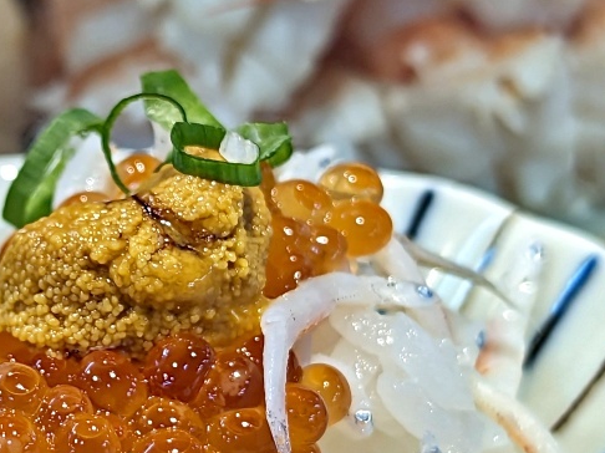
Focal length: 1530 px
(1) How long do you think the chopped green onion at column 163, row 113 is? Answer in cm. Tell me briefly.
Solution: About 2.7 cm, I think.
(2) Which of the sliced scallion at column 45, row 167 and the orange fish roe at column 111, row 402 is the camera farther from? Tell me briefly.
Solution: The sliced scallion, I'd say.
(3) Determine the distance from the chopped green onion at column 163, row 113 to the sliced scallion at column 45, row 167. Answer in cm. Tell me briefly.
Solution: Just about 1.4 cm.
